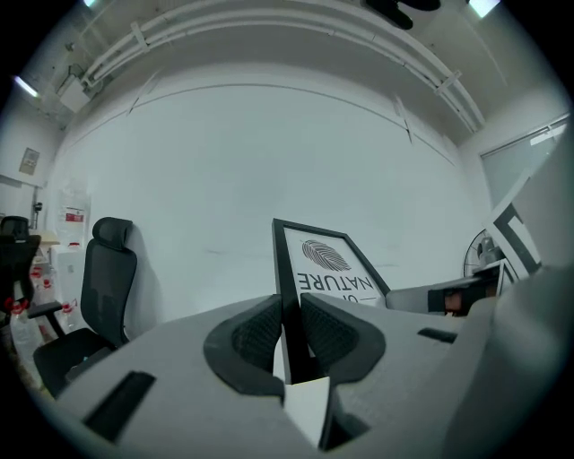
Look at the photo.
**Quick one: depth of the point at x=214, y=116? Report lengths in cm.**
About 63 centimetres.

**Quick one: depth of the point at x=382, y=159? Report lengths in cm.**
About 73 centimetres.

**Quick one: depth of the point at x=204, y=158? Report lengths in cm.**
About 61 centimetres.

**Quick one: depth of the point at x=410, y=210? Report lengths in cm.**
About 72 centimetres.

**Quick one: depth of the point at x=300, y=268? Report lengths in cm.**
About 14 centimetres.

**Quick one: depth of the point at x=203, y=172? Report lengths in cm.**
About 60 centimetres.

